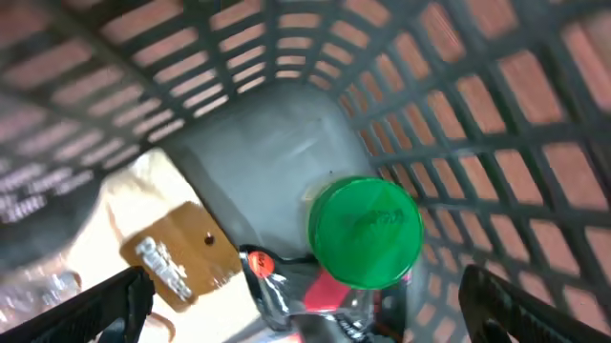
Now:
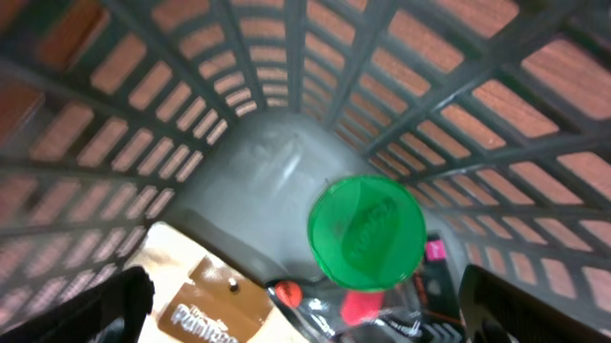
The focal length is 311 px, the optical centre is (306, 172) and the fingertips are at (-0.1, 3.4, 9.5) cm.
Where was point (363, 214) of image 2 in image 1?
[372, 216]
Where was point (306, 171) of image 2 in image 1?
[316, 156]
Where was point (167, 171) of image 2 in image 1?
[190, 102]
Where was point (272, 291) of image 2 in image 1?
[244, 256]
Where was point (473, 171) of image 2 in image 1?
[458, 210]
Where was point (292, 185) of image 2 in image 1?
[298, 163]
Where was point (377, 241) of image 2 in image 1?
[376, 244]
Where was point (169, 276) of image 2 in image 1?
[149, 206]
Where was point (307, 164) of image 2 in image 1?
[319, 150]
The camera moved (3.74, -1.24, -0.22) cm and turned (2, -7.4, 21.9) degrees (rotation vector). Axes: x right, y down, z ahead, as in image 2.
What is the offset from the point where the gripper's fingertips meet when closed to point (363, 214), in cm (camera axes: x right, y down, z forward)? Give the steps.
In image 1: (372, 216)
Lens distortion: small
With the camera's turn undone = (372, 216) rotated by (-2, 7.4, -21.9) degrees = (429, 192)
Disparity in x = 429 - 363 = 66 px
Pixels from centre = 429 - 306 = 123 px
Depth = (focal length * move right - pixels from centre * move ahead) / disparity = (311 * 3.74 - 123 * (-0.22)) / 66 = (1163.14 - (-27.06)) / 66 = 1190.2 / 66 = 18.0 cm
Right of the camera = (x - centre x) * depth / focal length = (363 - 306) * 18.0 / 311 = 3.3 cm
Down from the camera = (y - centre y) * depth / focal length = (214 - 172) * 18.0 / 311 = 2.4 cm
From the fingertips = (right, down, depth) - fingertips = (3.3, 2.4, 18.0) - (-0.1, 3.4, 9.5) = (3.4, -1.0, 8.5) cm
If I closed now, would that point be between the fingertips? no
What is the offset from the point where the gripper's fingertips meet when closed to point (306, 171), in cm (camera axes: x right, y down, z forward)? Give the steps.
In image 1: (316, 156)
Lens distortion: small
With the camera's turn undone = (316, 156) rotated by (-2, 7.4, -21.9) degrees = (351, 156)
Disparity in x = 351 - 306 = 45 px
Pixels from centre = 351 - 306 = 45 px
Depth = (focal length * move right - pixels from centre * move ahead) / disparity = (311 * 3.74 - 45 * (-0.22)) / 45 = (1163.14 - (-9.9)) / 45 = 1173.04 / 45 = 26.1 cm
Right of the camera = (x - centre x) * depth / focal length = (306 - 306) * 26.1 / 311 = 0.0 cm
Down from the camera = (y - centre y) * depth / focal length = (171 - 172) * 26.1 / 311 = -0.1 cm
From the fingertips = (right, down, depth) - fingertips = (0.0, -0.1, 26.1) - (-0.1, 3.4, 9.5) = (0.1, -3.5, 16.6) cm
If I closed now, would that point be between the fingertips? no
